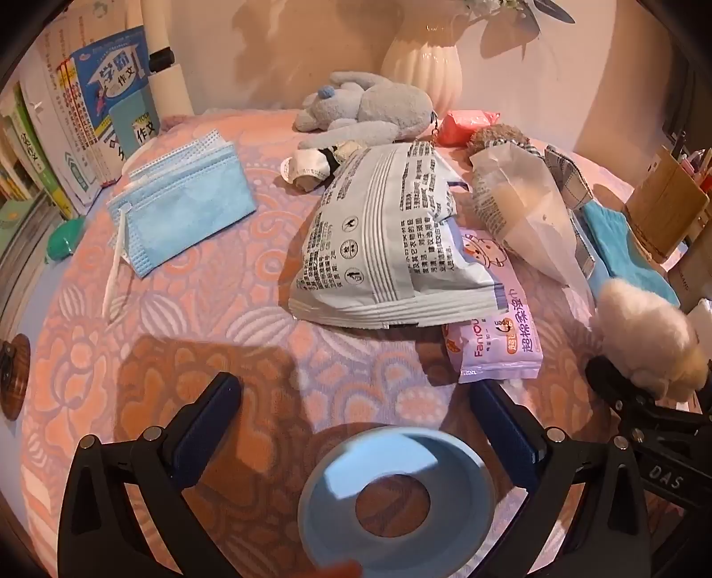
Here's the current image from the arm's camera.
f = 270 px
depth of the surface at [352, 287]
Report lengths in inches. 3.7 inches.
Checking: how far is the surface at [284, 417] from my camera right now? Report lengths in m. 0.099 metres.
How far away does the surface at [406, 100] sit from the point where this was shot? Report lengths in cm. 18.3 centimetres.
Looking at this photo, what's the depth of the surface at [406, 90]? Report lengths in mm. 188 millimetres.
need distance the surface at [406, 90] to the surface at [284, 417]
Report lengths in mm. 259 millimetres.
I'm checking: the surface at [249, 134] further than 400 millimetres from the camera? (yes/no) No.
